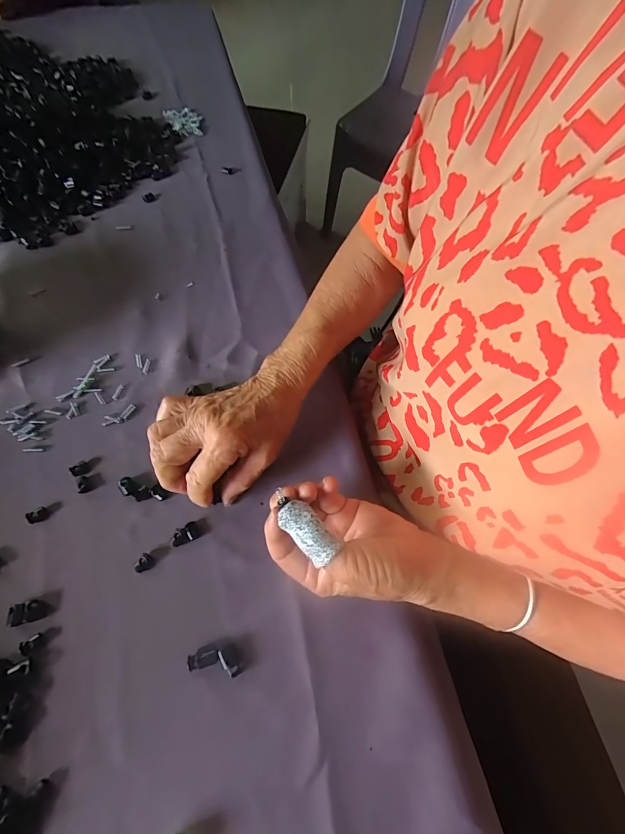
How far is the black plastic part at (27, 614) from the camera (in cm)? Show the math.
Edge pixels: (6, 618), (49, 606)
True span ~ 3.2 cm
Span in the image = sqrt((49 - 6)**2 + (618 - 606)**2) = 45 px
Focal length ~ 370 px
Depth = focal length * true span / span in the image = 370 * 3.2 / 45 = 26.3 cm
